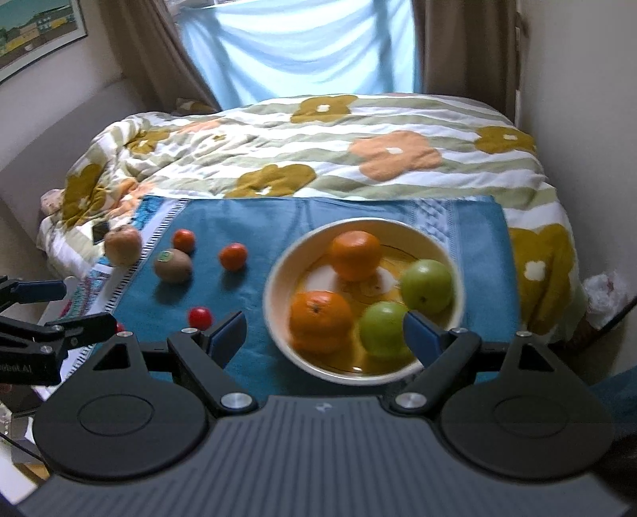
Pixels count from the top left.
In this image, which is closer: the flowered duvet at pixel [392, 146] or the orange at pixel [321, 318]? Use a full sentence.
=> The flowered duvet at pixel [392, 146] and the orange at pixel [321, 318] differ in depth, and the closer of them is the orange.
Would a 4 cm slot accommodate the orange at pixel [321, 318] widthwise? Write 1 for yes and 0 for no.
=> 0
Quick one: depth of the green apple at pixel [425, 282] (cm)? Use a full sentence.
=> The distance from the camera to the green apple at pixel [425, 282] is 26.3 cm.
